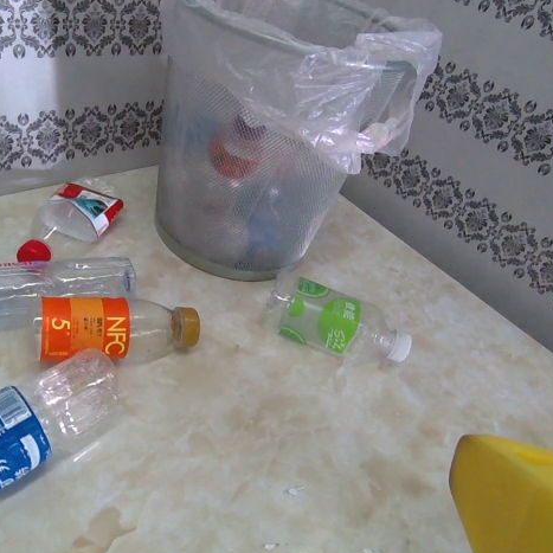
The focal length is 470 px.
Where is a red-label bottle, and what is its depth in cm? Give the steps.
Position in the image: (75, 212)
Edges: (43, 204), (87, 248)
Size in the image = √((87 − 43)² + (248 − 204)²) = 62 px
True size ≈ 6.9 cm
Depth = focal length × true size ÷ size in the image = 470 × 6.9 ÷ 62 = 52.3 cm
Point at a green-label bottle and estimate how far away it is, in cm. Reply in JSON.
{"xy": [330, 323], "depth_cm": 48.8}
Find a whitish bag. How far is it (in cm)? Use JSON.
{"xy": [377, 69], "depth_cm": 38.7}
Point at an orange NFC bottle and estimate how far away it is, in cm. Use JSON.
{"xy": [111, 329], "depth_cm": 41.3}
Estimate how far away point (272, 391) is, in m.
0.467
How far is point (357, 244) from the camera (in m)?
0.694
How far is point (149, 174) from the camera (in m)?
0.704
